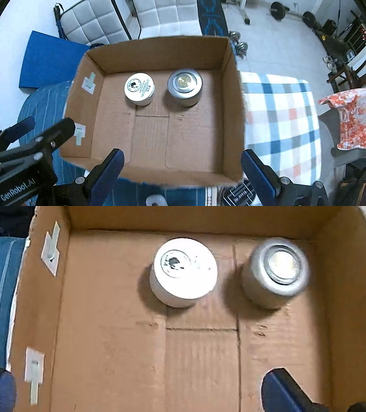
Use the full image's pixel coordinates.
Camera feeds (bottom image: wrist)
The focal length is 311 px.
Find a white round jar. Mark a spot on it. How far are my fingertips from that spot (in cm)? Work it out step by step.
Where the fingertips would meet: at (136, 361), depth ≈ 13.1 cm
White round jar: at (183, 272), depth ≈ 30.3 cm
Forward = object depth - fingertip depth = 30.3 - 13.1 = 17.2 cm
Right of the fingertips ≈ 4.5 cm
Down from the fingertips ≈ -4.3 cm
Straight-line distance = √(forward² + right² + down²) = √(17.2² + 4.5² + (-4.3)²) = 18.3 cm
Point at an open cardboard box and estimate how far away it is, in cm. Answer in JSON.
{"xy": [357, 292], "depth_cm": 26.4}
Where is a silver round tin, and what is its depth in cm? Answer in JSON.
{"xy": [275, 272], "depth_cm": 28.5}
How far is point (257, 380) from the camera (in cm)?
29.7
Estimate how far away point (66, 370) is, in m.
0.303
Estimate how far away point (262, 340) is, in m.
0.312
